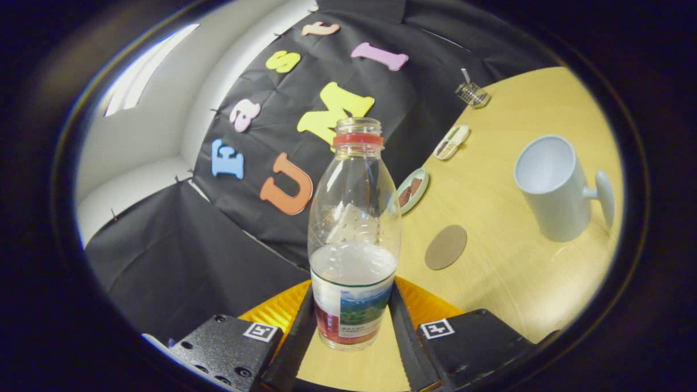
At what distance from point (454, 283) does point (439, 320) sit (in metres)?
0.198

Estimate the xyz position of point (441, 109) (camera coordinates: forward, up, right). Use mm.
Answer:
(725, 476, 436)

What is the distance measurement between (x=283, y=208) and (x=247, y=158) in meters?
0.443

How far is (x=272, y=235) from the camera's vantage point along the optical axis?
3.356ft

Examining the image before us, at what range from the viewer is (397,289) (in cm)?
10.9

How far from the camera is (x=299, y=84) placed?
879 millimetres

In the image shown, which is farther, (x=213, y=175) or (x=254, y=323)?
(x=213, y=175)

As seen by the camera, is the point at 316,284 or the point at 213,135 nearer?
the point at 316,284

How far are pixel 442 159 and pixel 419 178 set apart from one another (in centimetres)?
12.4

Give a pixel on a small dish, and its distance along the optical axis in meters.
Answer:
[412,190], 0.578 meters

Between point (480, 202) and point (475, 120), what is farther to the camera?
point (475, 120)

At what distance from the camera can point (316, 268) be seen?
10.0cm

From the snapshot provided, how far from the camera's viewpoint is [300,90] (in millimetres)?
883

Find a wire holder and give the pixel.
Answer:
[472, 94]

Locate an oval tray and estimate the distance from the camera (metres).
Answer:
[451, 142], 0.551 metres

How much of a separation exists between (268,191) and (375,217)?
1030 mm

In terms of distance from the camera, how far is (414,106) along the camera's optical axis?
750 millimetres

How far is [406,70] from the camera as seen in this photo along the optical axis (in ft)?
2.332

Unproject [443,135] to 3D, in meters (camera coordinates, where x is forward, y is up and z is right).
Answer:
(0.751, 0.326, 0.434)

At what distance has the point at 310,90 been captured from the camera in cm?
87.1
